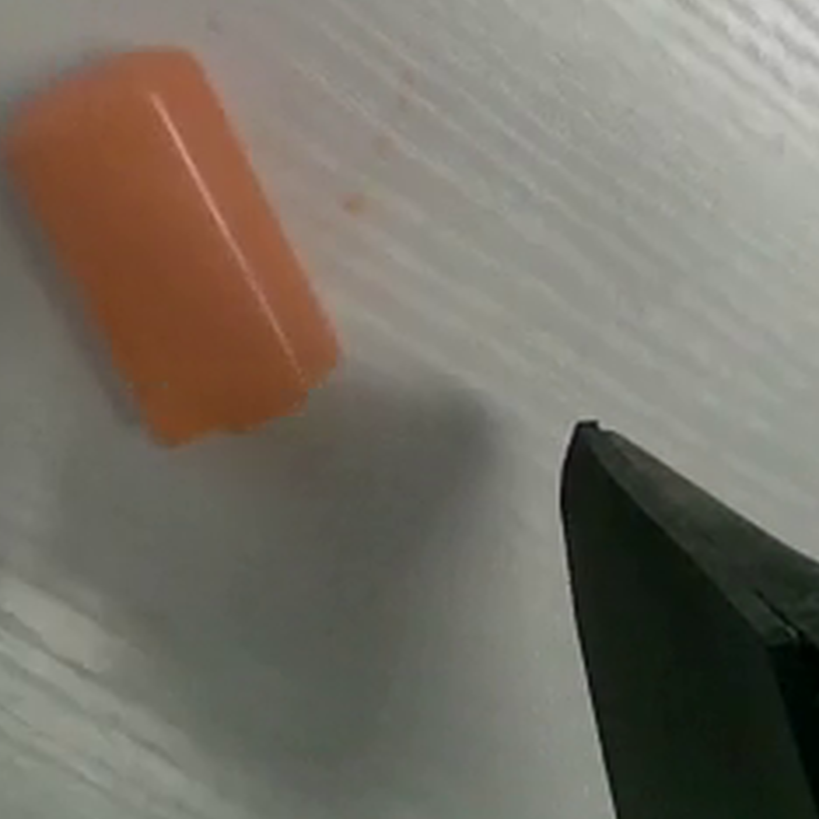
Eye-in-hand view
<question>Tell me how far into the scene the tiny orange stub located at (169, 243) sits, measured from the camera. Not visible? Then just say "NOT_FOUND".</question>
<answer>15.4 centimeters</answer>
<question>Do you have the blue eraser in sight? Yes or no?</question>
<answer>no</answer>
